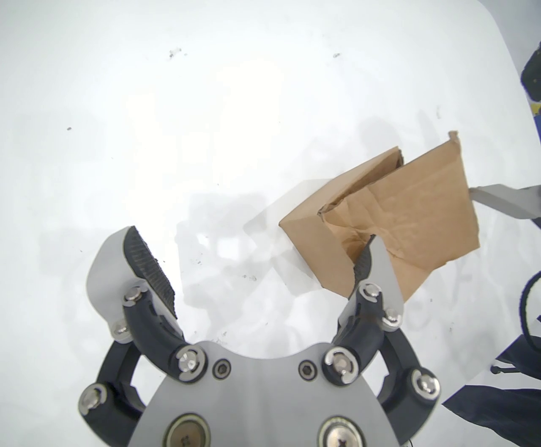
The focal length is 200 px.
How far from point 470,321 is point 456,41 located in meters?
0.421

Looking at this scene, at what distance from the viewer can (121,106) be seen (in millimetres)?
166

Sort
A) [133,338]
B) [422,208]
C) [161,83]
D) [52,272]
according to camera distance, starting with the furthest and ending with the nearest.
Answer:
[161,83] → [52,272] → [422,208] → [133,338]

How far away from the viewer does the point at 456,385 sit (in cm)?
24.2

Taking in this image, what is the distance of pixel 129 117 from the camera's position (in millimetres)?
167

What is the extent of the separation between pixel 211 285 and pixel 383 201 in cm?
14.6

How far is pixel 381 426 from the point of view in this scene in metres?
0.045

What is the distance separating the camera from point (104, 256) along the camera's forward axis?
7.8 cm

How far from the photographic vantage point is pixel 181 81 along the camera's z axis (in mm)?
179

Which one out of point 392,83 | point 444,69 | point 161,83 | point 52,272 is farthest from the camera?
point 444,69

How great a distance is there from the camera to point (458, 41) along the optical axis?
277 mm

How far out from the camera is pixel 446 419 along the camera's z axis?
107.4cm

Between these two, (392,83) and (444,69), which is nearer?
(392,83)

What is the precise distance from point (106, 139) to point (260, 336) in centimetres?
21.8

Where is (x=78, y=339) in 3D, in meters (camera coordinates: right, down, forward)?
(-0.147, 0.089, 0.151)

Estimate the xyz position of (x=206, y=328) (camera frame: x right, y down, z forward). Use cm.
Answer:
(-4.9, 8.8, 17.5)

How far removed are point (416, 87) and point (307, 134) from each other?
18.2 cm

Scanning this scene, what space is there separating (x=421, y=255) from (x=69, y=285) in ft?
0.845

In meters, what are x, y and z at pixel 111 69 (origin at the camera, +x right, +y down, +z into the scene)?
(-0.132, -0.139, 0.164)

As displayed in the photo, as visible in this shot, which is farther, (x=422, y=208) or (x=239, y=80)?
(x=239, y=80)

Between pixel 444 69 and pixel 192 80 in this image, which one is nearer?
pixel 192 80

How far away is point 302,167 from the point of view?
204 millimetres

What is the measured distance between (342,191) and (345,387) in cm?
9.7
